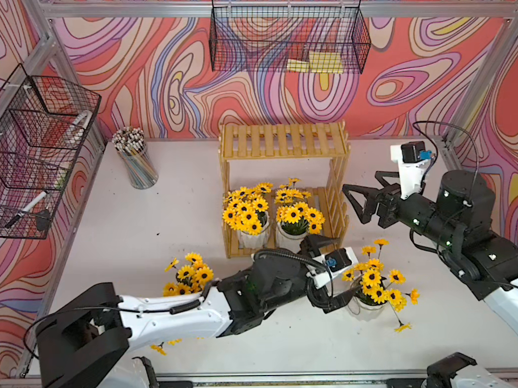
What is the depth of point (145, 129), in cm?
123.1
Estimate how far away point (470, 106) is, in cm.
115.8
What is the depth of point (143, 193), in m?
1.094
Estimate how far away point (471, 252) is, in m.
0.516
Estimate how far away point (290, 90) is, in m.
1.131
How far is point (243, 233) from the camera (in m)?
0.903
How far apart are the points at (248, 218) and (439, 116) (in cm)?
80.1
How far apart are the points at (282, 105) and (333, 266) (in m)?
0.687
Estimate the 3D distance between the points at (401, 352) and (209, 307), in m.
0.512
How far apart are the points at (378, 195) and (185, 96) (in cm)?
74.6
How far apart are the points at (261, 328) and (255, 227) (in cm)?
23.2
